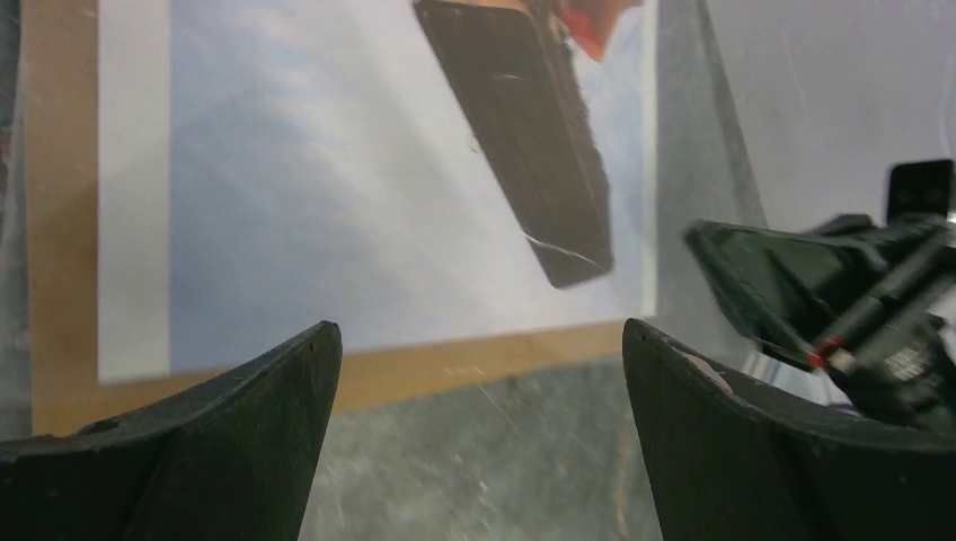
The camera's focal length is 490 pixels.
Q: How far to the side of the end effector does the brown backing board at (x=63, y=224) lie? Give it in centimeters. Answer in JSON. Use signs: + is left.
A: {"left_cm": 11.5}
